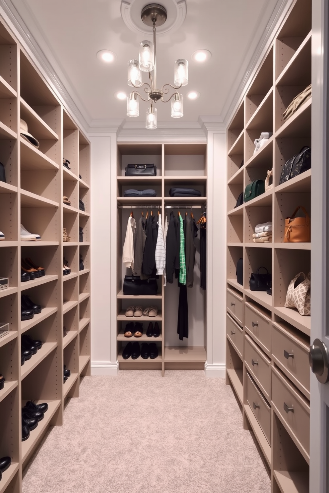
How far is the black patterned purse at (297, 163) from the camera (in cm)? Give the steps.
Edge pixels: (279, 182), (311, 154)
True size across the view ≈ 19.4 cm
Size in the image = √((311 − 279)² + (182 − 154)²) = 43 px
Focal length ≈ 280 px
Distance from the camera = focal length × true size / size in the image = 280 × 19.4 / 43 = 126.3 cm
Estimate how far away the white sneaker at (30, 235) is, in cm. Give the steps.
Edge pixels: (20, 236), (40, 236)
True size across the view ≈ 12.7 cm
Size in the image = 40 − 20 = 20 px
Distance from the camera = focal length × true size / size in the image = 280 × 12.7 / 20 = 177.8 cm
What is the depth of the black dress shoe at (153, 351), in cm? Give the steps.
Edge pixels: (153, 342), (153, 359)
True size across the view ≈ 18.0 cm
Size in the image = 359 − 342 = 17 px
Distance from the camera = focal length × true size / size in the image = 280 × 18.0 / 17 = 296.5 cm
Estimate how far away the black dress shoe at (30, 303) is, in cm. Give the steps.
Edge pixels: (21, 296), (40, 312)
True size across the view ≈ 17.5 cm
Size in the image = √((40 − 21)² + (312 − 296)²) = 25 px
Distance from the camera = focal length × true size / size in the image = 280 × 17.5 / 25 = 196.0 cm
